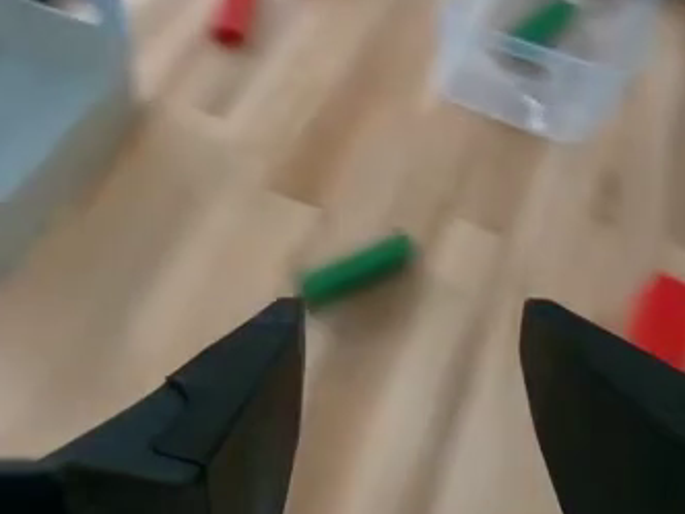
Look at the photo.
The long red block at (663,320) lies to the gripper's right.
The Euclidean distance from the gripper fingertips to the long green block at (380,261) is 11.1 inches.
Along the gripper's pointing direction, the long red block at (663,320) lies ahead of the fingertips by 9.5 inches.
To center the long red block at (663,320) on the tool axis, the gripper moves 6.3 inches right and 5.1 inches down.
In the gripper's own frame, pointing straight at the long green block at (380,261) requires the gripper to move down.
